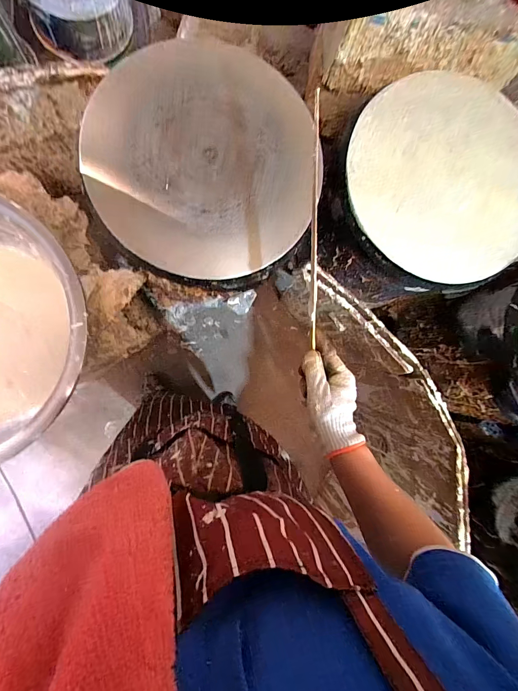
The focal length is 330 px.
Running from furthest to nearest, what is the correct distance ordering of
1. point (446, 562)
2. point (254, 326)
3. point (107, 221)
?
point (254, 326) → point (107, 221) → point (446, 562)

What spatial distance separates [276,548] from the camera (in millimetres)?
221

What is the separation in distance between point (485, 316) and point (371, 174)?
39.9 cm

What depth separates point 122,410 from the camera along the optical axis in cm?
133.9

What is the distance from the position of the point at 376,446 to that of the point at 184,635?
3.227 feet

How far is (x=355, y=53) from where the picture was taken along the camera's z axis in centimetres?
69.9

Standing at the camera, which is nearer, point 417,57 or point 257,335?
point 417,57

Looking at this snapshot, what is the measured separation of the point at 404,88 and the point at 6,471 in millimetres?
1714

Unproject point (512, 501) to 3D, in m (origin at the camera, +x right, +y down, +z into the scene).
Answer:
(0.533, 0.327, 0.696)

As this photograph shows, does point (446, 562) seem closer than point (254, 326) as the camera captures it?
Yes

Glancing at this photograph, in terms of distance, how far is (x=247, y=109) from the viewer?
54.0cm

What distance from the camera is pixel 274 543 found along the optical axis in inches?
8.89

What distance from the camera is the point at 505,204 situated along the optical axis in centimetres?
61.3

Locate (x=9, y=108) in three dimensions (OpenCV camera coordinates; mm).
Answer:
(-551, -523, 731)

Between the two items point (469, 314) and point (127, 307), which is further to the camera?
point (127, 307)

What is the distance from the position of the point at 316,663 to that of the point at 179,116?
653mm

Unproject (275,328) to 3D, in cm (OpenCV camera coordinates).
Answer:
(7.0, -7.2, 140.3)

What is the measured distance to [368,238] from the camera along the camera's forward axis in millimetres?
586

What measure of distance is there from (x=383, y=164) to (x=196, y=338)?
976 mm

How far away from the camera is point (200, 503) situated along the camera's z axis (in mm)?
266

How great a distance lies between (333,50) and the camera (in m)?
0.717

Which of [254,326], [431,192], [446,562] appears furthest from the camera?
[254,326]

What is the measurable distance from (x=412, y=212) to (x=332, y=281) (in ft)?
0.600
